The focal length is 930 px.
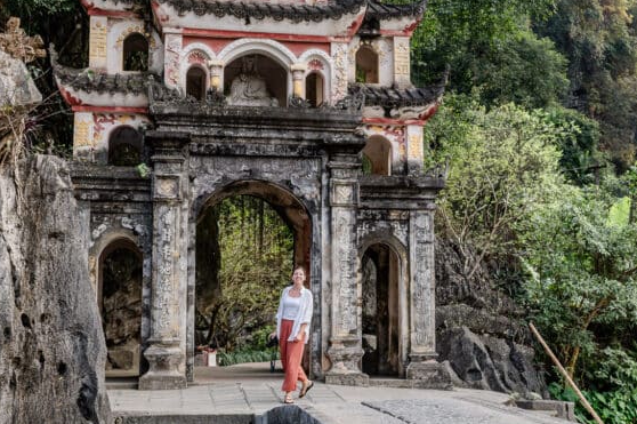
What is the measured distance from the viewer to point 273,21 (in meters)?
14.5

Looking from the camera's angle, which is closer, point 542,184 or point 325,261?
point 325,261

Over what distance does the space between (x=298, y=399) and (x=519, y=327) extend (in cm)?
789

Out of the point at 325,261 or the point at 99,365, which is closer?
the point at 99,365

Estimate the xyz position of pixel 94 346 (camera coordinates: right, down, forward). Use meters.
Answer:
(-2.20, 1.33, 9.45)

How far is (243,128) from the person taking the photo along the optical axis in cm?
1335

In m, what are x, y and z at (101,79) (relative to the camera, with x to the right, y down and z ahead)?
(-3.35, -2.05, 14.77)

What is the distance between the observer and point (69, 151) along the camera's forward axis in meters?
17.2

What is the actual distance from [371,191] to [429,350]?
2.57m

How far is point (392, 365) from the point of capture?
14970 millimetres

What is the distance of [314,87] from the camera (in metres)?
17.4

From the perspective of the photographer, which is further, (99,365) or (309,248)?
(309,248)

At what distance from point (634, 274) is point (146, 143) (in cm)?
939

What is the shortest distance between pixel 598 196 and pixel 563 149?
27.7 ft

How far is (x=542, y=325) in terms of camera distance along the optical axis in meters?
16.8

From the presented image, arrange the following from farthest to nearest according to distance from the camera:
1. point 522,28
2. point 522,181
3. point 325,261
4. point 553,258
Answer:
point 522,28 > point 522,181 > point 553,258 > point 325,261

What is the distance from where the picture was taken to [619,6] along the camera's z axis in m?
36.8

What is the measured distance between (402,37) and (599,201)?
610cm

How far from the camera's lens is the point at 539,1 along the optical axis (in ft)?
78.7

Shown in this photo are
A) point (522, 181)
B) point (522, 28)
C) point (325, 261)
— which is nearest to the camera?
point (325, 261)

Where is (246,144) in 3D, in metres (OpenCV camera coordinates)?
(-1.02, -0.96, 13.38)

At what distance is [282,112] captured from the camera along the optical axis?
13345mm

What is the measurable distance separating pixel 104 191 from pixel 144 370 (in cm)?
260
